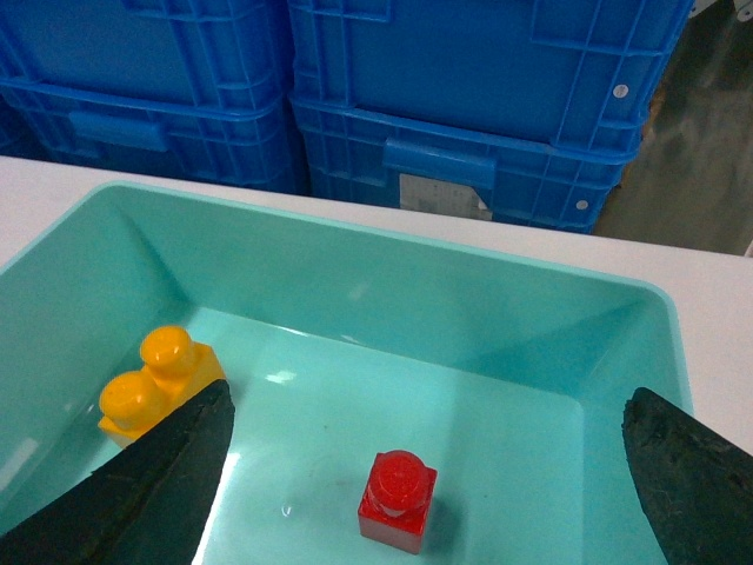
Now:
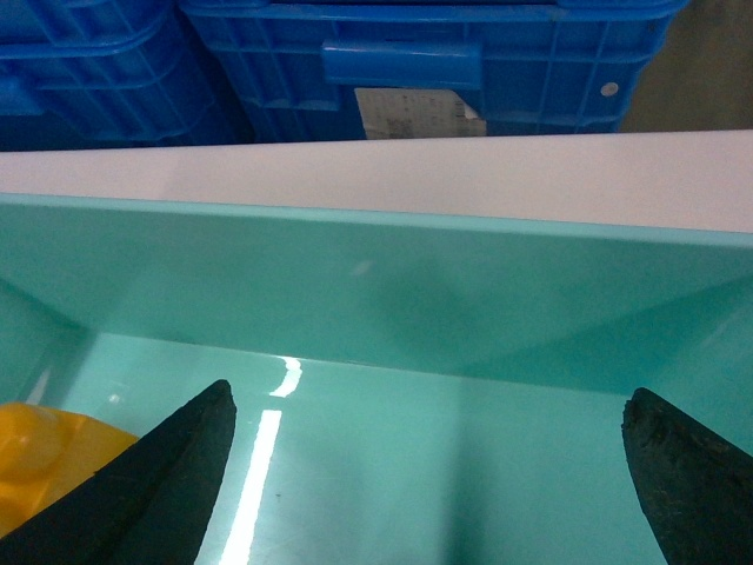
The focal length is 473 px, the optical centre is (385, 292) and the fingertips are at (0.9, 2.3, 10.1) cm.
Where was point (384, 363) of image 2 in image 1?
[404, 353]
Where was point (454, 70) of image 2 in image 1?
[476, 173]
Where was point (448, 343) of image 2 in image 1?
[450, 340]
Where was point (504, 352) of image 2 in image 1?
[488, 351]
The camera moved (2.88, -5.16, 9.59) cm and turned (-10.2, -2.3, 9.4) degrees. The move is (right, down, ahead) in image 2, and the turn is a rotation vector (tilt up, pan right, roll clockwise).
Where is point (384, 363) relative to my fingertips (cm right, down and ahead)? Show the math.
Match in image 1: (404, 353)
Lens distortion: small
With the camera's turn undone = (404, 353) rotated by (10.2, 2.3, -9.4) degrees = (426, 263)
Shift in y = 263 - 363 = -100 px
Pixels from centre = 263 - 292 = -29 px
Depth = (focal length * move down - pixels from centre * move ahead) / shift = (473 * (-5.16) - (-29) * 9.59) / (-100) = (-2440.68 - (-278.11)) / (-100) = -2162.57 / (-100) = 21.6 cm
Right of the camera = (x - centre x) * depth / focal length = (384 - 385) * 21.6 / 473 = 0.0 cm
Down from the camera = (y - centre y) * depth / focal length = (363 - 292) * 21.6 / 473 = 3.2 cm
Offset = (right, down, depth) - fingertips = (0.0, 3.2, 21.6) - (0.9, 2.3, 10.1) = (-0.9, 0.9, 11.5) cm
Between the fingers? no
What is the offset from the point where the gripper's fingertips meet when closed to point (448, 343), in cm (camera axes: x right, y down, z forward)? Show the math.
Match in image 1: (450, 340)
Lens distortion: small
With the camera's turn undone = (450, 340) rotated by (10.2, 2.3, -9.4) degrees = (470, 243)
Shift in y = 243 - 343 = -100 px
Pixels from centre = 243 - 292 = -49 px
Depth = (focal length * move down - pixels from centre * move ahead) / shift = (473 * (-5.16) - (-49) * 9.59) / (-100) = (-2440.68 - (-469.91)) / (-100) = -1970.77 / (-100) = 19.7 cm
Right of the camera = (x - centre x) * depth / focal length = (448 - 385) * 19.7 / 473 = 2.6 cm
Down from the camera = (y - centre y) * depth / focal length = (343 - 292) * 19.7 / 473 = 2.1 cm
Offset = (right, down, depth) - fingertips = (2.6, 2.1, 19.7) - (0.9, 2.3, 10.1) = (1.7, -0.2, 9.6) cm
Between the fingers? no
